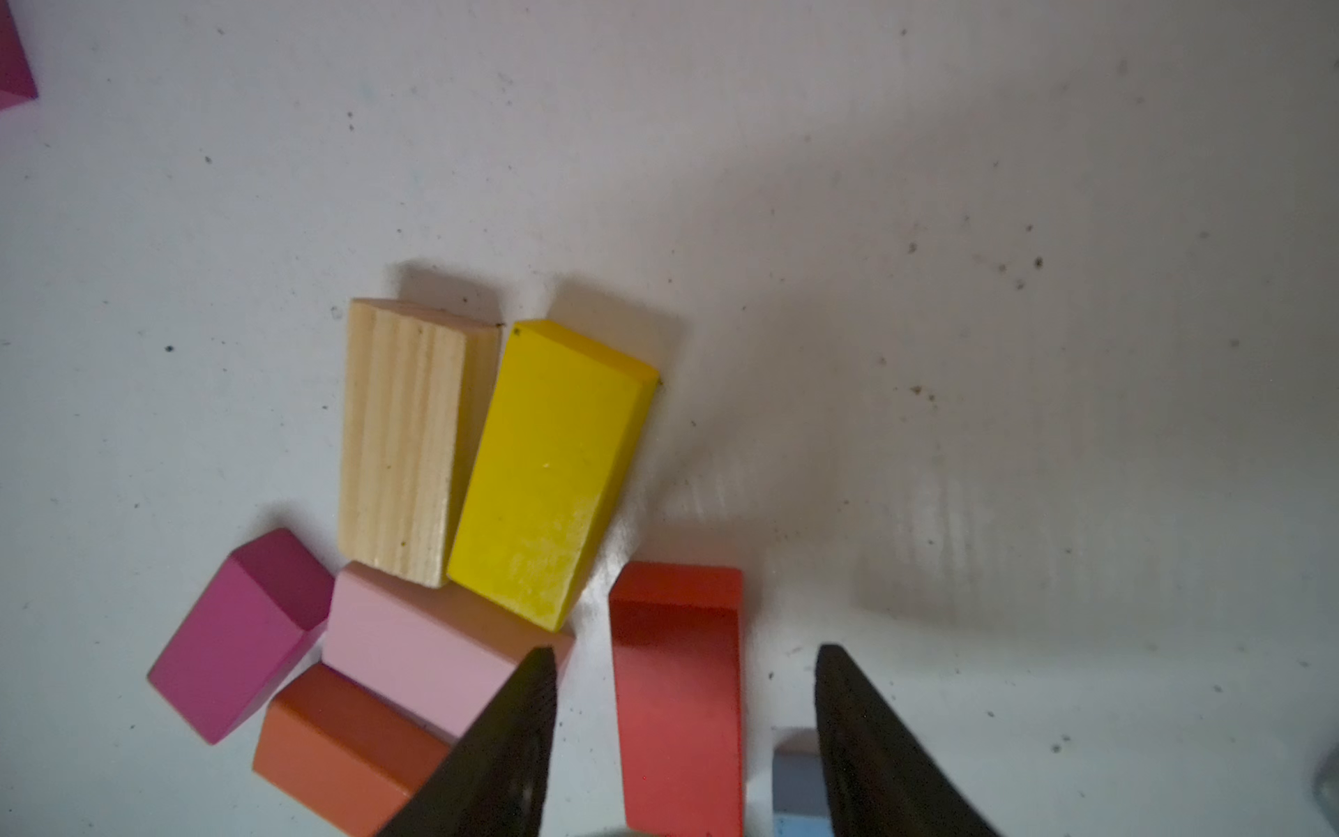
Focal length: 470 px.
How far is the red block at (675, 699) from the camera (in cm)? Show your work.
Actual size ≈ 3.1 cm
Edges: (615, 699), (742, 699)
Apparent size = 742 - 615 = 127 px
Depth = focal length × actual size / apparent size = 470 × 3.1 / 127 = 11.5 cm
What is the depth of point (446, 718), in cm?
12.3
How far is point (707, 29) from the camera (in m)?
0.09
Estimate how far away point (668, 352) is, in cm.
10.8
